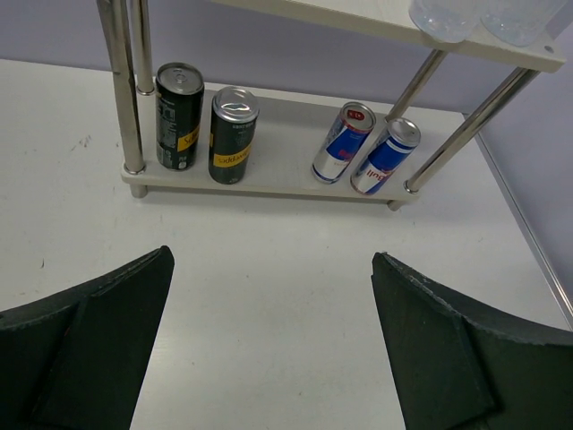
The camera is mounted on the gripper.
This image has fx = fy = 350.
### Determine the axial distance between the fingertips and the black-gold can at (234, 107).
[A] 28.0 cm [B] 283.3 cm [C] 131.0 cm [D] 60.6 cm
A

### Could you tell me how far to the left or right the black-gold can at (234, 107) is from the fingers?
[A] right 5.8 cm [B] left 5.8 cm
B

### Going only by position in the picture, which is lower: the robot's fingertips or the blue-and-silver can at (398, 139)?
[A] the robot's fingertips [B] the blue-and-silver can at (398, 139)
A

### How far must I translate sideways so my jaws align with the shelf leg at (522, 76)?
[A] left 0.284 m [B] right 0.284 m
B

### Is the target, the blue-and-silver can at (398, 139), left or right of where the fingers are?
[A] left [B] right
B

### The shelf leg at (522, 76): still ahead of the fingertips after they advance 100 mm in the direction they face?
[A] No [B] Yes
B

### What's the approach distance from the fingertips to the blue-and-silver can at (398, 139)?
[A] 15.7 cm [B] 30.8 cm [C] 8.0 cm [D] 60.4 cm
B

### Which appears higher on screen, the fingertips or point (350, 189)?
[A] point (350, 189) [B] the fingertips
A

